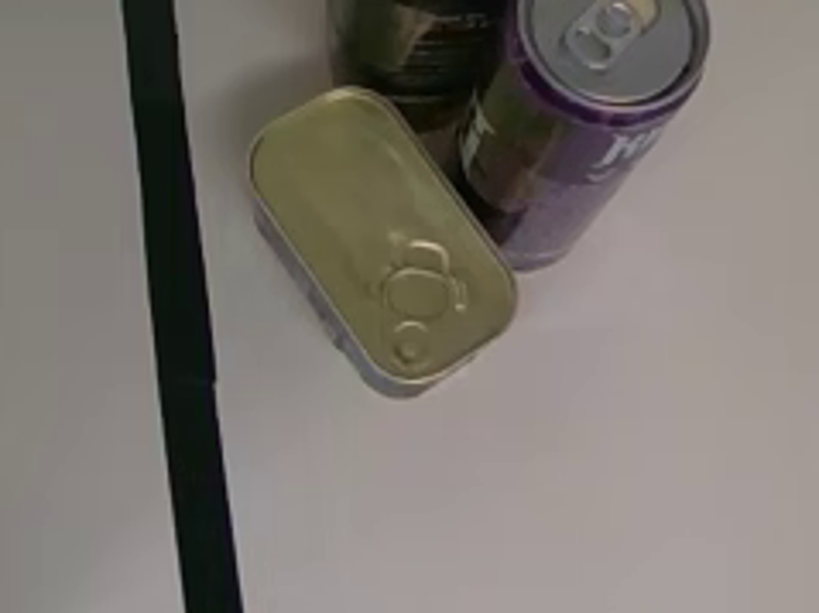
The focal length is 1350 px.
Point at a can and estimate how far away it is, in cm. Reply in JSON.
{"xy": [608, 25], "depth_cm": 36.8}
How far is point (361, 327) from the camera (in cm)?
43.2
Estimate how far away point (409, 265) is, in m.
0.440
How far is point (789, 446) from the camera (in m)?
0.490
